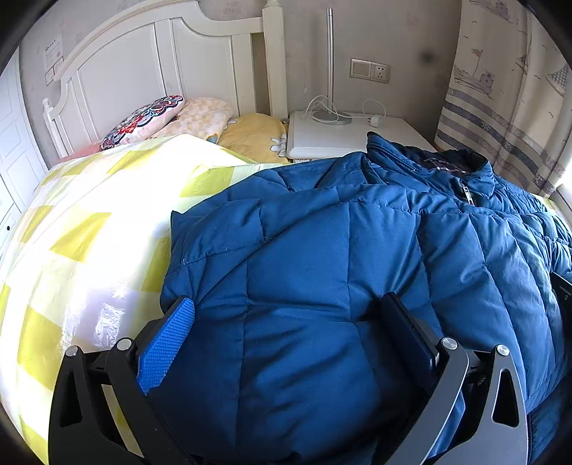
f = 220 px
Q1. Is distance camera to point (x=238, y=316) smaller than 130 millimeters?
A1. yes

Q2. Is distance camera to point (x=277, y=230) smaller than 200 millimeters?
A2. yes

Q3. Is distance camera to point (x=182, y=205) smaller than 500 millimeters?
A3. yes

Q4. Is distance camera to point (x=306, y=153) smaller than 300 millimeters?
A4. no

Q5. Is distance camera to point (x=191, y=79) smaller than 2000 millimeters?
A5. yes

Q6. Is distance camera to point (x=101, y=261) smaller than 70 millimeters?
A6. no

